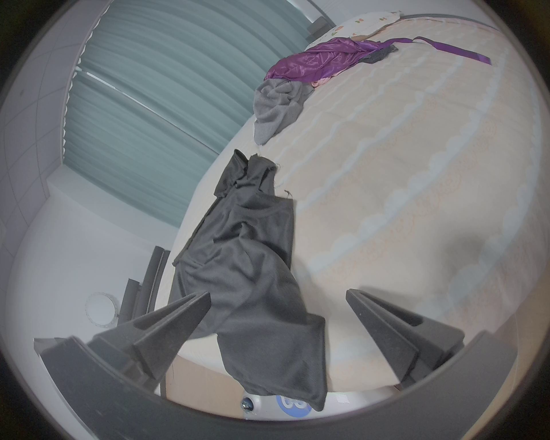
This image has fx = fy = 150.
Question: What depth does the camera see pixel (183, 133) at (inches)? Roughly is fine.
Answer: 52 inches

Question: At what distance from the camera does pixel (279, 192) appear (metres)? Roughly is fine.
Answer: 0.23 metres

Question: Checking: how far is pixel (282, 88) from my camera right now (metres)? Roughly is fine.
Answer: 0.31 metres

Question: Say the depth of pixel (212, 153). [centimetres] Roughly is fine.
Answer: 156 centimetres

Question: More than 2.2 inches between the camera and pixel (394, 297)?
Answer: Yes

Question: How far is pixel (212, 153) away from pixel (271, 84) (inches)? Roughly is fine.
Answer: 59 inches

